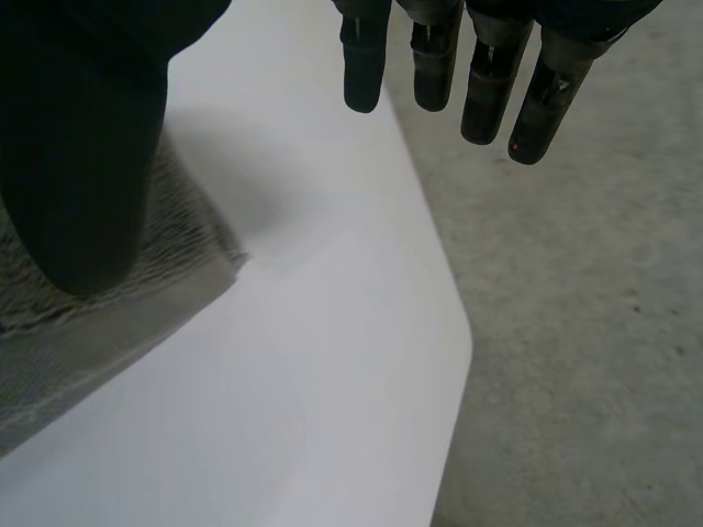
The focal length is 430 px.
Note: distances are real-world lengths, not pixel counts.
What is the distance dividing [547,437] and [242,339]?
23.80 inches

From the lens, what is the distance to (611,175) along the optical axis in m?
0.498

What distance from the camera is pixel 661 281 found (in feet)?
1.692

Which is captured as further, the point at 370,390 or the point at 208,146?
the point at 370,390

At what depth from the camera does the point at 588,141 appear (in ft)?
1.624

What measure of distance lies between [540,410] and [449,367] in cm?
23.0

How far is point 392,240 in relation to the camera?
0.445 meters

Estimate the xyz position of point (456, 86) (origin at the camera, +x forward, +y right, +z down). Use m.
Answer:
(0.530, 0.134, -0.214)

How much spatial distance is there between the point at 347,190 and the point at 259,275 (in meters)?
0.157

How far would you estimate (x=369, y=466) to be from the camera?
0.306 metres

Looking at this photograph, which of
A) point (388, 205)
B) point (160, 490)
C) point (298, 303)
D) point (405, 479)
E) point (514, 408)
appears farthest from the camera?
point (514, 408)

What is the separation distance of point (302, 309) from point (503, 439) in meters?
0.557

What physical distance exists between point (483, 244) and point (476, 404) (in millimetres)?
269

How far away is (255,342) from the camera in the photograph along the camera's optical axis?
23.3 centimetres

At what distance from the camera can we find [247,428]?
0.214 m

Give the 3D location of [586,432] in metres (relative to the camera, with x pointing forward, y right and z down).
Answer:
(0.625, 0.347, 0.251)

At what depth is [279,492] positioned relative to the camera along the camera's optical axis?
0.730ft

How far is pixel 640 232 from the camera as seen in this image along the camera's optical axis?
50.6cm

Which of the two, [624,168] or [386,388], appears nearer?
[386,388]

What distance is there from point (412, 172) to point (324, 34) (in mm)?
204

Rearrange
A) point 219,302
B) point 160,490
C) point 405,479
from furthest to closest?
point 405,479, point 219,302, point 160,490

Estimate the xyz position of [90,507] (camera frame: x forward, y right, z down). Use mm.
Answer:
(144, -87, 84)

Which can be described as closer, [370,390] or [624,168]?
[370,390]
